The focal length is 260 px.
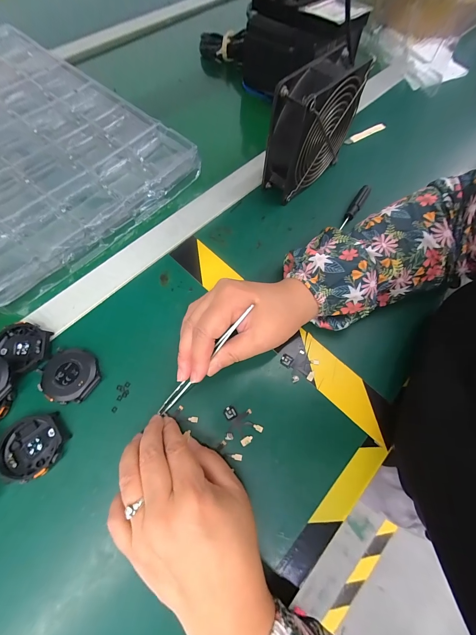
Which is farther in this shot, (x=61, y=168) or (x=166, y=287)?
(x=61, y=168)

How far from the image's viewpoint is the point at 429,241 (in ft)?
0.791

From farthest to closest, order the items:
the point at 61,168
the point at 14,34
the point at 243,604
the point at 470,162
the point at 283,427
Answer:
the point at 470,162, the point at 14,34, the point at 61,168, the point at 283,427, the point at 243,604

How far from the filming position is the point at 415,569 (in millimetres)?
803

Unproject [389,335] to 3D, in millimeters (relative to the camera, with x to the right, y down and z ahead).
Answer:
(167, 20, 286)

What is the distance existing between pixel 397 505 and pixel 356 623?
0.765 metres

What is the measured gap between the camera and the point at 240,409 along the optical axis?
0.800 feet

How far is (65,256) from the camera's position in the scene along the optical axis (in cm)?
28.8

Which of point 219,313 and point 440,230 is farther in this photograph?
point 440,230

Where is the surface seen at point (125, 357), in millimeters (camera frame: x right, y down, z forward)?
(-112, 40, 259)

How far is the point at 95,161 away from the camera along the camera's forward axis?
0.395 metres

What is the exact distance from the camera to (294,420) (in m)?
0.242

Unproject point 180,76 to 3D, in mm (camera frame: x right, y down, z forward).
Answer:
(-118, -496, 535)

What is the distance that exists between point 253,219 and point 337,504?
315 mm

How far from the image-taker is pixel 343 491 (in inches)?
8.76

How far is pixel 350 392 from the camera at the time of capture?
0.835ft

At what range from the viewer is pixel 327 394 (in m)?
0.252

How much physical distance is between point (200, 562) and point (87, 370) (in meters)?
0.179

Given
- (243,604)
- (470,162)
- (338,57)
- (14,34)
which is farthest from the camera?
(470,162)

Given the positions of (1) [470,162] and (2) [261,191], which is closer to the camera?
(2) [261,191]

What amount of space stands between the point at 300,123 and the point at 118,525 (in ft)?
1.219

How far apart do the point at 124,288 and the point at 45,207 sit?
151 mm

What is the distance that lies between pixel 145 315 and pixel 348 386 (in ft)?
0.726
